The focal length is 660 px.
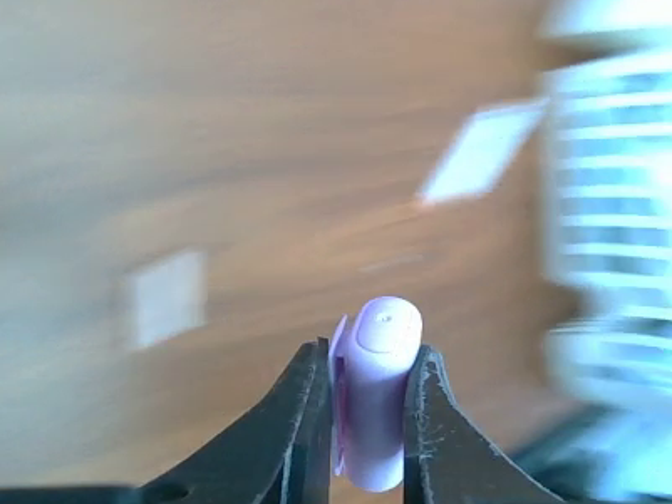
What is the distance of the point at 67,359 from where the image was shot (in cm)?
26.2

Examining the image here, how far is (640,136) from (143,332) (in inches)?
14.03

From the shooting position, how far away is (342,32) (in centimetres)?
36.8

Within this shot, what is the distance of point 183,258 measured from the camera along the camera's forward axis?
29.9cm

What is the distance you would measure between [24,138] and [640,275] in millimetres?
394

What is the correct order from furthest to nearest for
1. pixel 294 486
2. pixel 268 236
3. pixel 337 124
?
1. pixel 337 124
2. pixel 268 236
3. pixel 294 486

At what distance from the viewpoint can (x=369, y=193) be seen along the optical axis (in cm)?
38.9

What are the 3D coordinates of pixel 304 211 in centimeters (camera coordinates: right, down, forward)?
(-1.6, -2.1, 35.1)

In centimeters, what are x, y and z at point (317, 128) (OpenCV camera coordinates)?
(-0.9, -6.7, 35.7)

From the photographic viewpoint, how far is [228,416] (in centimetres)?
31.9

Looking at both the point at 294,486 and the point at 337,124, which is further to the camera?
the point at 337,124

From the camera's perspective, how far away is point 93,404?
0.270 metres

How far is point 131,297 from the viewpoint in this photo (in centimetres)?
28.1

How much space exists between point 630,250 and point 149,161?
1.121 ft

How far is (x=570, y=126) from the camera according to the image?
18.97 inches

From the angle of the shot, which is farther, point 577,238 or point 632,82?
point 577,238

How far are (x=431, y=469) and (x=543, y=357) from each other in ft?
1.724

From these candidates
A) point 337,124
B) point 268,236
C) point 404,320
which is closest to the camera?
point 404,320

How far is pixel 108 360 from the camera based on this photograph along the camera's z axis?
0.274 m

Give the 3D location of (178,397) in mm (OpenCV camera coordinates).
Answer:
(-69, 65, 299)

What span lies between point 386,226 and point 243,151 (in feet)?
0.377

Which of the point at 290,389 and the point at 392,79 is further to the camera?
the point at 392,79

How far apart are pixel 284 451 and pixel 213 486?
0.56 inches
